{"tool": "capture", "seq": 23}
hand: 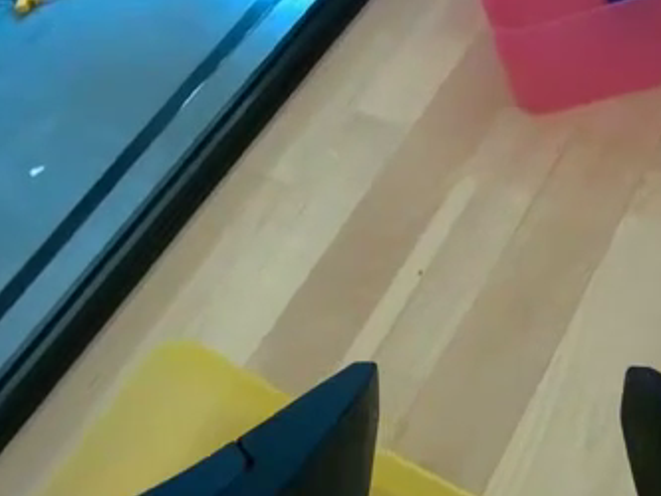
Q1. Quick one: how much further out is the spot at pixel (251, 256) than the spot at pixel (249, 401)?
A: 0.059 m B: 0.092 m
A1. B

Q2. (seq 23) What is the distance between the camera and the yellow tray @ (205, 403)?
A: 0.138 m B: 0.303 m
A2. B

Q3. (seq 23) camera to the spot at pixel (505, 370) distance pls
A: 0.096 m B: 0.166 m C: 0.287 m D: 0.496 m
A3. C

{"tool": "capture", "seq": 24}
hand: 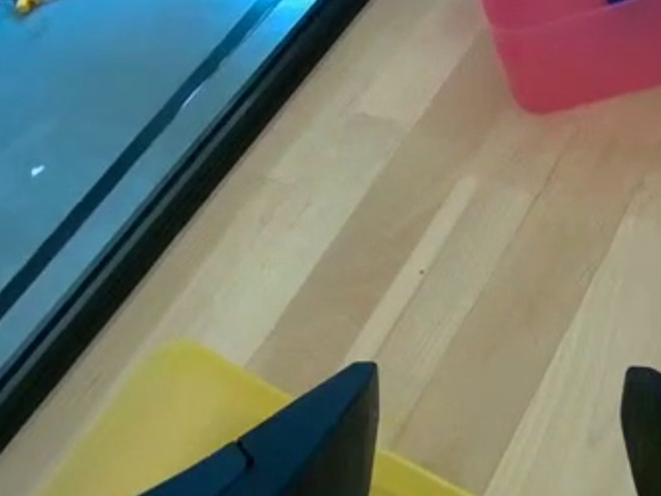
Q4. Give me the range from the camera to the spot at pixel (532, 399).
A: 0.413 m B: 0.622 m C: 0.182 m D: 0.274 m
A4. D

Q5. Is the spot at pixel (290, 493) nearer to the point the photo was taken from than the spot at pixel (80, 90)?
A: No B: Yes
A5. B

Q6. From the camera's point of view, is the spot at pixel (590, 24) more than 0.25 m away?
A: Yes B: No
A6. A

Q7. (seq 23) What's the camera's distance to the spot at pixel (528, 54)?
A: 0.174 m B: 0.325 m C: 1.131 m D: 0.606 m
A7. B

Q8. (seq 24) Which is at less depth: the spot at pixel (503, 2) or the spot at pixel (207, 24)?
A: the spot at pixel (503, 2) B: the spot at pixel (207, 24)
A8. A

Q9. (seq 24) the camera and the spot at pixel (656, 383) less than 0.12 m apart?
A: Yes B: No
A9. A

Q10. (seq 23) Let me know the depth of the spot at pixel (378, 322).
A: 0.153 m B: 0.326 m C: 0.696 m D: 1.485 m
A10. B

